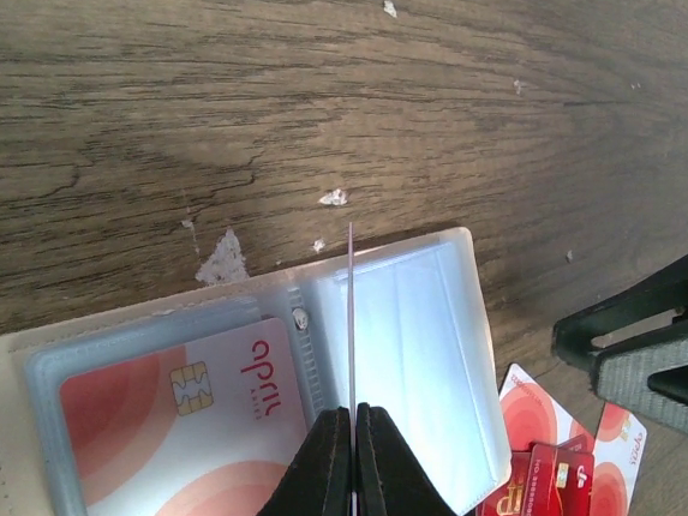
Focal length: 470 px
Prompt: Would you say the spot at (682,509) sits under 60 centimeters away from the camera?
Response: yep

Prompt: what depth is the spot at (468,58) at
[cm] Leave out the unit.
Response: 19.3

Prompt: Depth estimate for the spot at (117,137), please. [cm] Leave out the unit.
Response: 11.6

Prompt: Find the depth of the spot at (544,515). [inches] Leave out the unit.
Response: 8.1

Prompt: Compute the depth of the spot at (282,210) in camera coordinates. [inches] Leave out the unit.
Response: 5.6

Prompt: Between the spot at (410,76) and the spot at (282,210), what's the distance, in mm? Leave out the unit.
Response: 75

